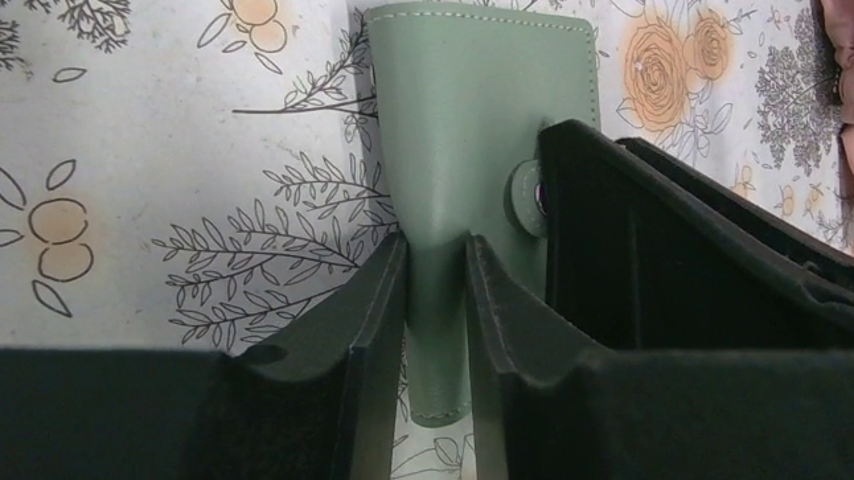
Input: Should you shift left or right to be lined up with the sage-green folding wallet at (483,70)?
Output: That's right.
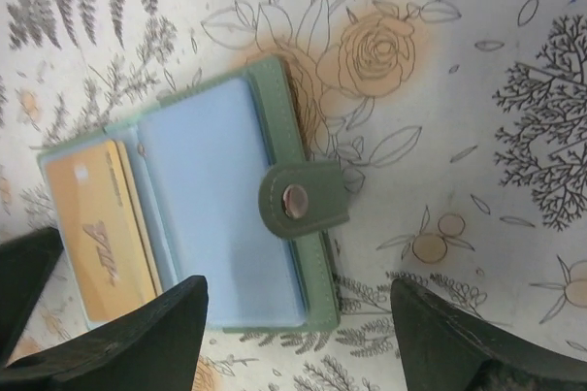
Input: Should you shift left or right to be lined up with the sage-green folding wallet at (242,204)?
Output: That's left.
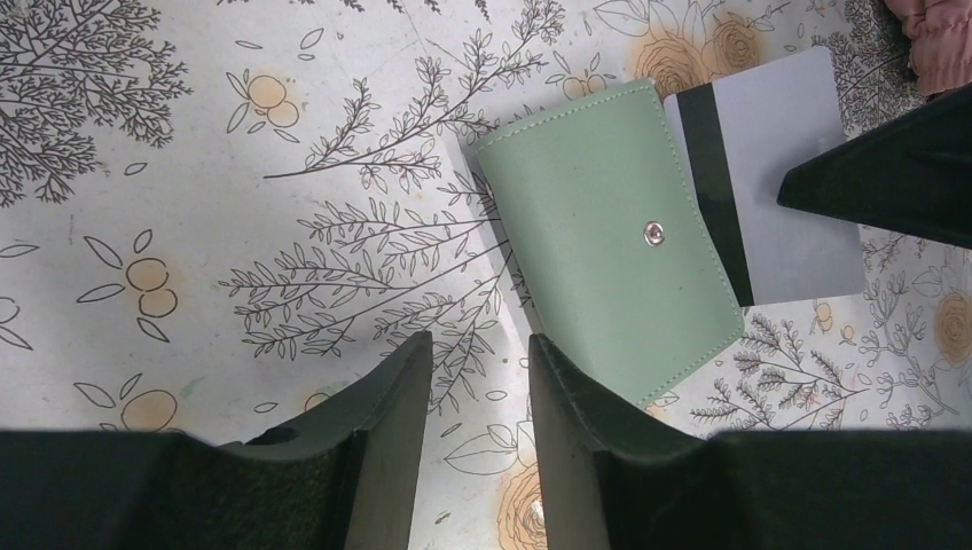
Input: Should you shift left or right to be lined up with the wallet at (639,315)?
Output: That's right.
